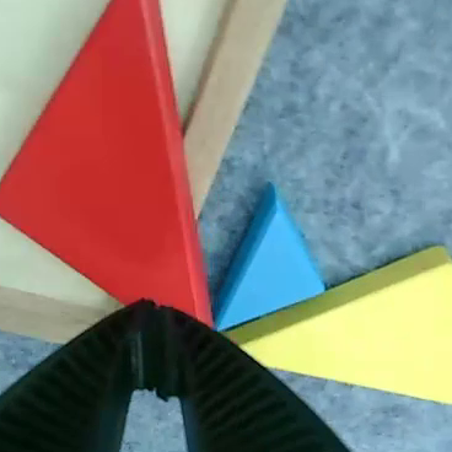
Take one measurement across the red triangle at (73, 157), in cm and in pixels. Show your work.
Real span ≈ 4.0 cm
Edge pixels: (9, 168), (182, 140)
Span in the image = sqrt((182 - 9)^2 + (168 - 140)^2) = 175 px
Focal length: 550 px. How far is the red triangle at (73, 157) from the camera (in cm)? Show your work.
Distance = focal length * real span / span in the image = 550 * 4.0 / 175 = 12.6 cm
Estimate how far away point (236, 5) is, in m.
0.106
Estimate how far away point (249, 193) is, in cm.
13.9
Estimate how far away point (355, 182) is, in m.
0.137
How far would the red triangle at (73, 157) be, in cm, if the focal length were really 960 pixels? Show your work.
Distance = focal length * real span / span in the image = 960 * 4.0 / 175 = 21.9 cm
